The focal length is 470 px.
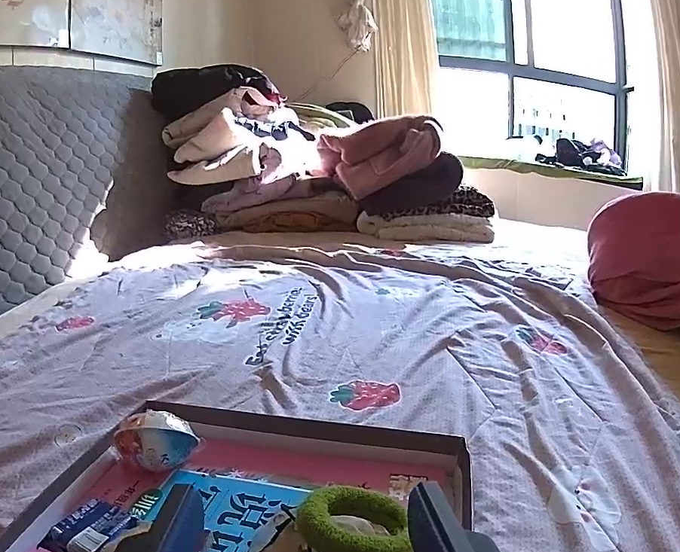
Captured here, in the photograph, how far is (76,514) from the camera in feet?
0.83

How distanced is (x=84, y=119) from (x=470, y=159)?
226.1cm

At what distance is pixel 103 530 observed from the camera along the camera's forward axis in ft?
0.80

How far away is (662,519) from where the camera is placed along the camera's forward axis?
263 mm

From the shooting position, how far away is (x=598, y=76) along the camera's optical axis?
2.95 metres

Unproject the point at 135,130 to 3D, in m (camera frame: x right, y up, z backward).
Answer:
(-0.627, 0.489, -1.322)

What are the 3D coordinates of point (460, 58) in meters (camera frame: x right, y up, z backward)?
(0.916, 1.700, -3.192)

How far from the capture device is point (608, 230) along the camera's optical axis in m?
0.79

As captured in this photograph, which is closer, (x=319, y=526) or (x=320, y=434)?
(x=319, y=526)

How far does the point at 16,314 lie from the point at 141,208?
0.62 meters

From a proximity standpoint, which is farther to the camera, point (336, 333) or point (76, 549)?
point (336, 333)

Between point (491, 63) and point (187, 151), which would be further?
point (491, 63)

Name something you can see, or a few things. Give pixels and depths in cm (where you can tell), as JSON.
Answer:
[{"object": "blue snack packet", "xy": [87, 533], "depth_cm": 23.7}, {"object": "green ring", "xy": [355, 524]}]

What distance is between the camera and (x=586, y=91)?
119.21 inches

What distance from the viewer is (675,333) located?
649mm

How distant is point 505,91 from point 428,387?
3.33 meters

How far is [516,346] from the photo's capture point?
1.833ft

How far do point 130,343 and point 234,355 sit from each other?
0.17m
